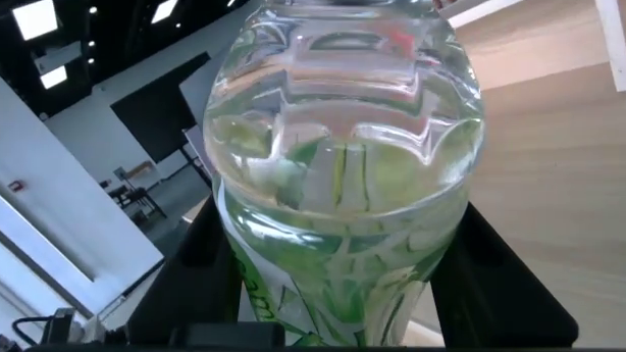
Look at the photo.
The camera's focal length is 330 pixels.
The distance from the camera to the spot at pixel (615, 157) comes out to 36 centimetres.
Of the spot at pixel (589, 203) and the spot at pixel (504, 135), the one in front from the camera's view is the spot at pixel (589, 203).
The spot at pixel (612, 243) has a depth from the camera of 29 centimetres.
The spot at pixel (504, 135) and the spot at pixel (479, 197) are 15 centimetres apart.
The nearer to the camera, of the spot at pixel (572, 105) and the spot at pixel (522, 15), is the spot at pixel (572, 105).
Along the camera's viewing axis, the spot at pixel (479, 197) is 42 centimetres out.
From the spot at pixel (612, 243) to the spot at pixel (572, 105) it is 26 centimetres.
